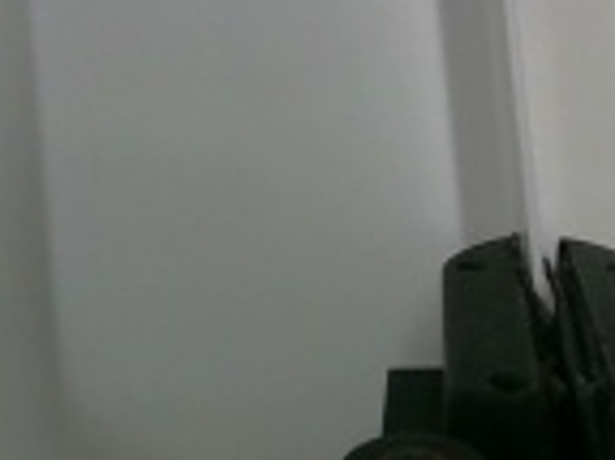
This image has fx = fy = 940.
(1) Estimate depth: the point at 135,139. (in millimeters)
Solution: 167 mm
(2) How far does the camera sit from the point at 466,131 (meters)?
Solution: 0.16 m
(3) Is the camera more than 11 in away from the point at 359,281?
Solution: No
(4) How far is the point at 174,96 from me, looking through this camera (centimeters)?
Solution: 17 cm
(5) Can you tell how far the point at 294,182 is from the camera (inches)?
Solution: 6 in
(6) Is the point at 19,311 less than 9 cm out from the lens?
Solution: No
